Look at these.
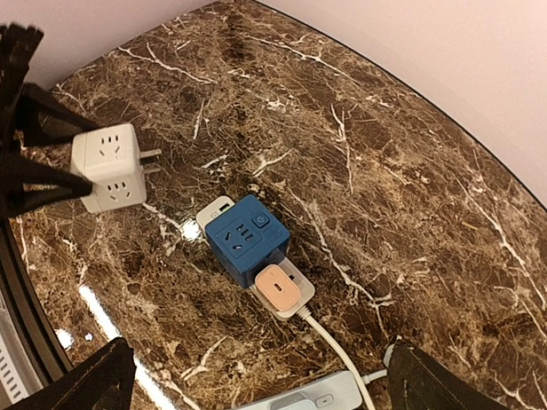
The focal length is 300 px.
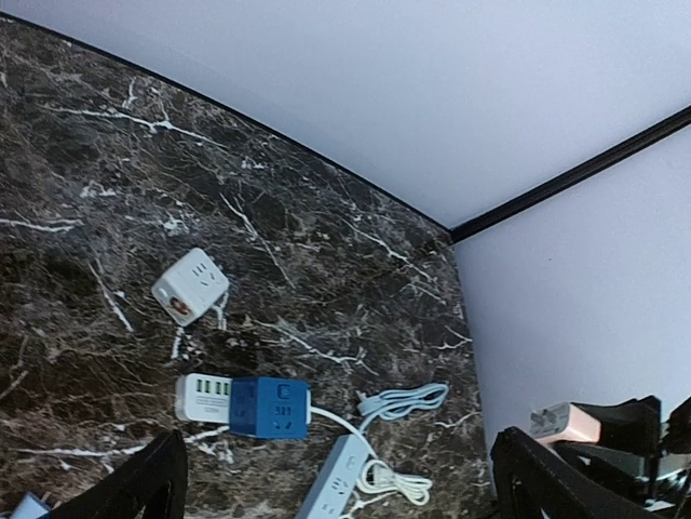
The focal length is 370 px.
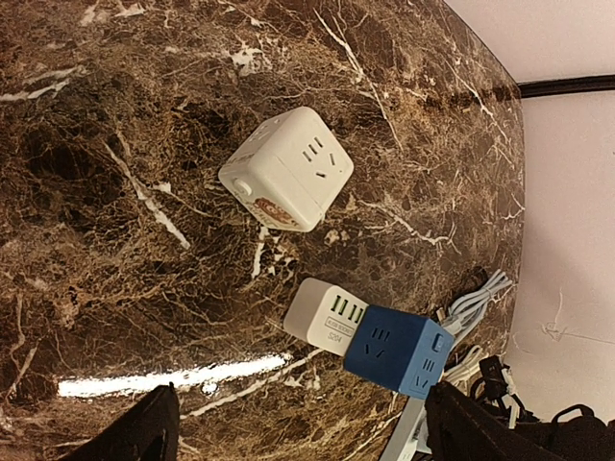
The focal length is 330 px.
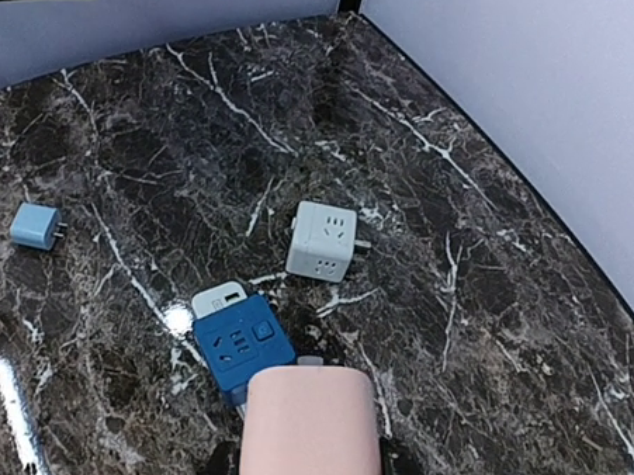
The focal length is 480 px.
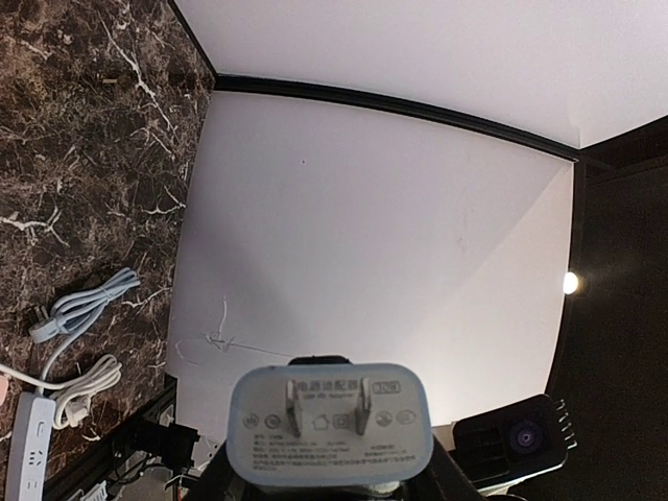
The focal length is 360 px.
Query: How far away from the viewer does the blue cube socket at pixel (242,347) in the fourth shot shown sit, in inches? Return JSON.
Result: {"estimate_in": 13.2}
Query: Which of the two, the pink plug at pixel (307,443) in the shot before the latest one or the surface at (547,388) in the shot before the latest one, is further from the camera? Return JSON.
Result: {"estimate": "surface at (547,388) in the shot before the latest one"}
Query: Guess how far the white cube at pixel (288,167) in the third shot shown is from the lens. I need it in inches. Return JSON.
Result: {"estimate_in": 7.1}
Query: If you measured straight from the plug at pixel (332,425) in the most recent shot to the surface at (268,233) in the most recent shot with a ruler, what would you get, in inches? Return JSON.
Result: {"estimate_in": 28.9}
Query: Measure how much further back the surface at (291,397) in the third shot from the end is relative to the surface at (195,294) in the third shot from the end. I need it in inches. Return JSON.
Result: {"estimate_in": 2.2}
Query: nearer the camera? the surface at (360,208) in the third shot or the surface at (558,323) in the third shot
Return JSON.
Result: {"estimate": "surface at (360,208) in the third shot"}
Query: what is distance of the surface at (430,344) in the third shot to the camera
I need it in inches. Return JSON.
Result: {"estimate_in": 8.9}
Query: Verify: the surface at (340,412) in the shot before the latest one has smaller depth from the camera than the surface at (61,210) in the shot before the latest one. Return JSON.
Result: {"estimate": true}
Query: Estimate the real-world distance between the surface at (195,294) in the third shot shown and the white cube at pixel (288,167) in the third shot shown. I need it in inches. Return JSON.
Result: {"estimate_in": 4.1}
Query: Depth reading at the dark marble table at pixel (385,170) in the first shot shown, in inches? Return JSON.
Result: {"estimate_in": 16.8}
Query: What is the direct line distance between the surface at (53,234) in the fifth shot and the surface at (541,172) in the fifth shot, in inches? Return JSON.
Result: {"estimate_in": 39.4}
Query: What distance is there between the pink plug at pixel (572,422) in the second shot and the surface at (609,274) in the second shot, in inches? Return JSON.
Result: {"estimate_in": 25.3}
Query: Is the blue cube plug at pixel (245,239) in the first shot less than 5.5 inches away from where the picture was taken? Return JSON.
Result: {"estimate": false}
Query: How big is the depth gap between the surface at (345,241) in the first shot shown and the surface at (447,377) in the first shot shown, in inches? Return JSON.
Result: {"estimate_in": 12.1}
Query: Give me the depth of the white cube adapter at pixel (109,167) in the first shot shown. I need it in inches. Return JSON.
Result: {"estimate_in": 8.4}
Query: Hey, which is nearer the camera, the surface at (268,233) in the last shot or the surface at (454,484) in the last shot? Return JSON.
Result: {"estimate": "surface at (454,484) in the last shot"}
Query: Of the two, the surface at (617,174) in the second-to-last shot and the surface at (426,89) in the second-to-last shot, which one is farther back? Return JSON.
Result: {"estimate": "surface at (426,89) in the second-to-last shot"}
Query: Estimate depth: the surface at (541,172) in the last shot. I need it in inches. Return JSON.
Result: {"estimate_in": 31.2}
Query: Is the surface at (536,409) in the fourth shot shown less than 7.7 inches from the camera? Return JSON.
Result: {"estimate": false}
